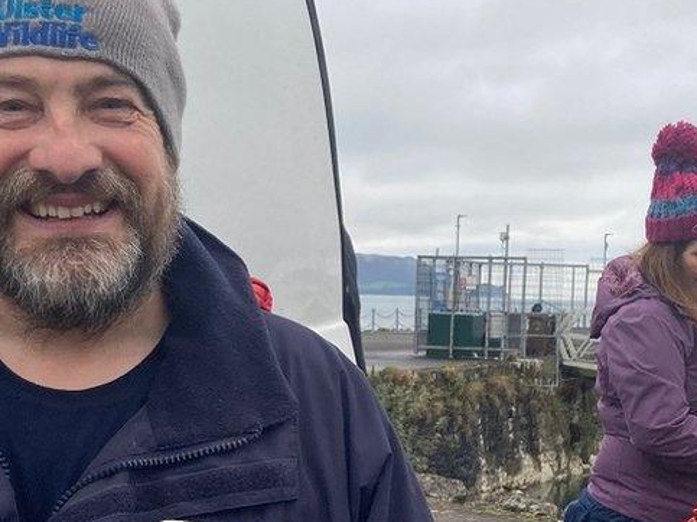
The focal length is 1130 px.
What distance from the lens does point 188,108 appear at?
263cm

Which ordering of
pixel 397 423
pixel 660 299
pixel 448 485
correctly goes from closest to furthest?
pixel 660 299 < pixel 448 485 < pixel 397 423

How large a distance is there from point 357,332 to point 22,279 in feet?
4.97

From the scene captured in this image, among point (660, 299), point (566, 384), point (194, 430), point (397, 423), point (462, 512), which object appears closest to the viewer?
point (194, 430)

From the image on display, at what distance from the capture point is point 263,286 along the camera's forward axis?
262 centimetres

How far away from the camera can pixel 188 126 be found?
8.67 feet

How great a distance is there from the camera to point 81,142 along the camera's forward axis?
1.64 meters

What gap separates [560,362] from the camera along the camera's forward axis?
21139mm

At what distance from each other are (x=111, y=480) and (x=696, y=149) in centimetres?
276

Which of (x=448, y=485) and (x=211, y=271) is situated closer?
(x=211, y=271)

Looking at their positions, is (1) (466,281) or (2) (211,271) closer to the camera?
(2) (211,271)

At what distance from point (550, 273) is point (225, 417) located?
24.5m

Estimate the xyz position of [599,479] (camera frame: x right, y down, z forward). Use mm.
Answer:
(817, 711, 3613)

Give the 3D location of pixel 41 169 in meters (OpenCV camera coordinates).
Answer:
(-0.44, -0.13, 1.63)

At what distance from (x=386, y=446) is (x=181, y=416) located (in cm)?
32

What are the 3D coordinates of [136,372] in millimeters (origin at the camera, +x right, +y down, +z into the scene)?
(-314, 166, 1679)

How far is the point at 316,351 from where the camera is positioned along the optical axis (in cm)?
175

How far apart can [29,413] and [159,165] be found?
41 cm

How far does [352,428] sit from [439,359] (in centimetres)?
2177

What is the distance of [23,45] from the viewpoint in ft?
5.29

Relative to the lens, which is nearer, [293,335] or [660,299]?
[293,335]

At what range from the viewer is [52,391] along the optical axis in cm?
164

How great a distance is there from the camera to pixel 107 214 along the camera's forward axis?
168 centimetres
